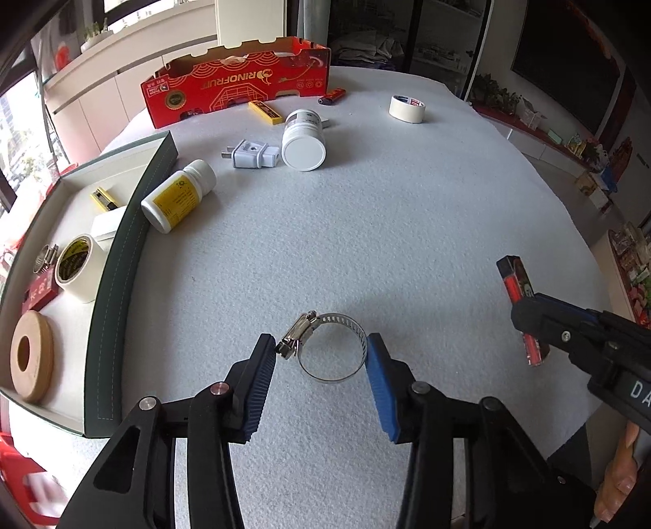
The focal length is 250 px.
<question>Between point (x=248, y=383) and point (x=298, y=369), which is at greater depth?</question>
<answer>point (x=298, y=369)</answer>
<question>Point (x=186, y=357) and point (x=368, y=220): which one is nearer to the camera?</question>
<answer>point (x=186, y=357)</answer>
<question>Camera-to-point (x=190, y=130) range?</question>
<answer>10.7 inches</answer>
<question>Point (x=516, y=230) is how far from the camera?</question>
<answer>7.9 inches</answer>
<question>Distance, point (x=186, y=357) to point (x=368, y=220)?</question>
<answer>6.4 inches</answer>
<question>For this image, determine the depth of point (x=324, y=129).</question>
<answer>10.5 inches</answer>
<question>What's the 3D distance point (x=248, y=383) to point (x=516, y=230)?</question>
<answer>10.9 inches</answer>
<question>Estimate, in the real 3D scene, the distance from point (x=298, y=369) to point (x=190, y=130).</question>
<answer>13.3 inches</answer>
